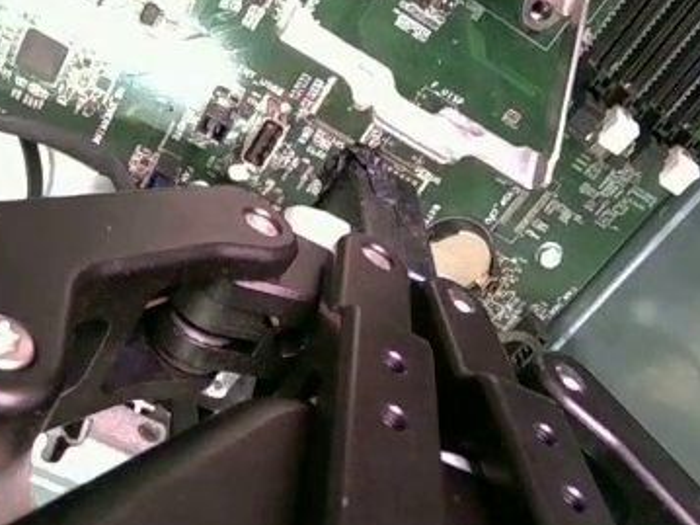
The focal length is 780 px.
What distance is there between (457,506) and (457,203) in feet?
0.45

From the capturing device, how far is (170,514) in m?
0.07

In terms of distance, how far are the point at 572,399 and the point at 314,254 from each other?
4.8 cm

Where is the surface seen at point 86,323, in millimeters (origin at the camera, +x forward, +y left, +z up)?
(93, 32, -7)

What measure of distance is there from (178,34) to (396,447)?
0.14 m

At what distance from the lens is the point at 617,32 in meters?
0.19

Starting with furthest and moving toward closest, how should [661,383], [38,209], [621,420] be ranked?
[661,383] > [621,420] > [38,209]

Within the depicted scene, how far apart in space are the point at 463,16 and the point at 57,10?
10.0cm

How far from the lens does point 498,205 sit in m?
0.22

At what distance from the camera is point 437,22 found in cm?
19.3

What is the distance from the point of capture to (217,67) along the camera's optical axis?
19.6 centimetres

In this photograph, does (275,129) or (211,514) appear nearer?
(211,514)

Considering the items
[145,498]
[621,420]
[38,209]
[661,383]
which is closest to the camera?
[145,498]

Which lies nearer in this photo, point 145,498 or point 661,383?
point 145,498

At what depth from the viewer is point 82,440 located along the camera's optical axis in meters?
0.15

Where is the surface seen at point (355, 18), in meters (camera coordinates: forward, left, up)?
(0.192, -0.001, 0.060)

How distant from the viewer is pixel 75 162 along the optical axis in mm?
221

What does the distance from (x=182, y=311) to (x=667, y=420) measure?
129 mm

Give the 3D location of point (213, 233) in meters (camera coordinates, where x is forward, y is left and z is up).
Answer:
(0.109, 0.019, 0.004)

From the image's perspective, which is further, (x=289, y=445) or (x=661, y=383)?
(x=661, y=383)

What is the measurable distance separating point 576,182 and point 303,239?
10.9 centimetres

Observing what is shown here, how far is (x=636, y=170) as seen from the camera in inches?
8.48

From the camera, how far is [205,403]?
114mm
